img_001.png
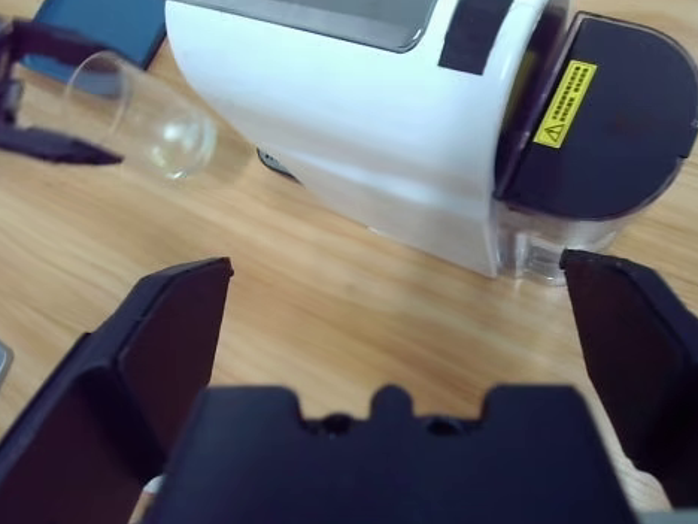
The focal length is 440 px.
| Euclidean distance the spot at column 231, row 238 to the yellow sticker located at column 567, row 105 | 0.339 m |
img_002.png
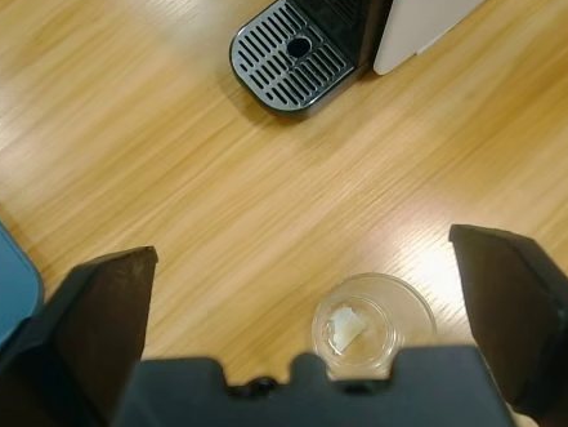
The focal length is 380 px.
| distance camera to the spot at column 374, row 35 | 0.295 m |
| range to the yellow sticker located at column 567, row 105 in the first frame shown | 0.205 m |
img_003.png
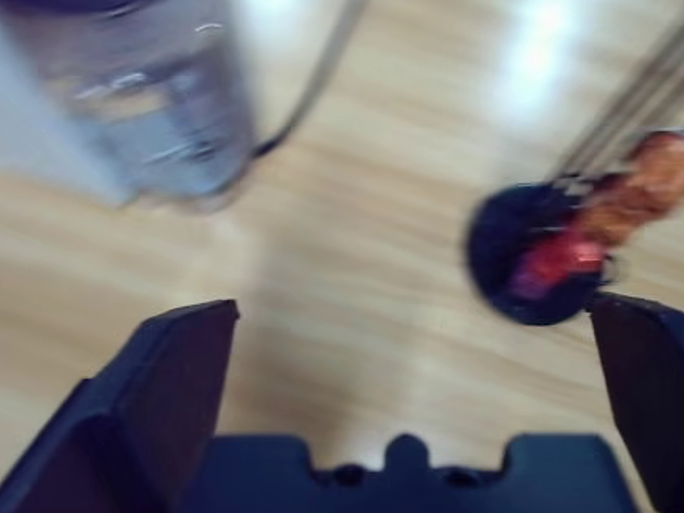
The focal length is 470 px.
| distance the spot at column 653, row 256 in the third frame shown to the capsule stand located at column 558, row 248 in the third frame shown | 0.151 m |
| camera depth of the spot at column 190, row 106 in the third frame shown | 0.259 m |
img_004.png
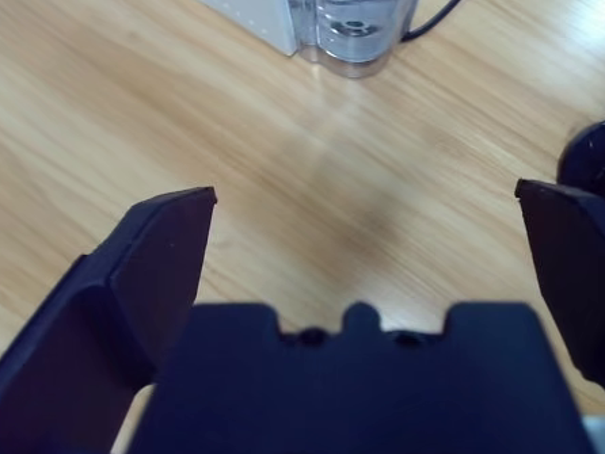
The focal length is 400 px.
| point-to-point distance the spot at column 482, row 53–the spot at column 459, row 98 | 0.045 m |
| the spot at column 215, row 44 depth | 0.334 m |
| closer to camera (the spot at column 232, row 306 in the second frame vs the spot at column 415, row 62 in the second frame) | The spot at column 232, row 306 in the second frame |
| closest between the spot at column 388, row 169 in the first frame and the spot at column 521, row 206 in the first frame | The spot at column 521, row 206 in the first frame |
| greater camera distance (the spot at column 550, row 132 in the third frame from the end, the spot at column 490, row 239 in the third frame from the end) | The spot at column 550, row 132 in the third frame from the end |
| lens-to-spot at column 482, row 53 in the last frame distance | 0.313 m |
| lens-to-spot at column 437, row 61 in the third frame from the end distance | 0.349 m |
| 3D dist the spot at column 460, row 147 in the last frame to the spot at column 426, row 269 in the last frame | 0.101 m |
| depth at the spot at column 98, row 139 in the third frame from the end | 0.333 m |
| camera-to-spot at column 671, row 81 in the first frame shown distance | 0.191 m |
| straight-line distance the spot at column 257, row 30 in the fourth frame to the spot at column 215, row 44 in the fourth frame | 0.038 m |
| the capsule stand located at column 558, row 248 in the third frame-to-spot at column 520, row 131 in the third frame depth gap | 0.124 m |
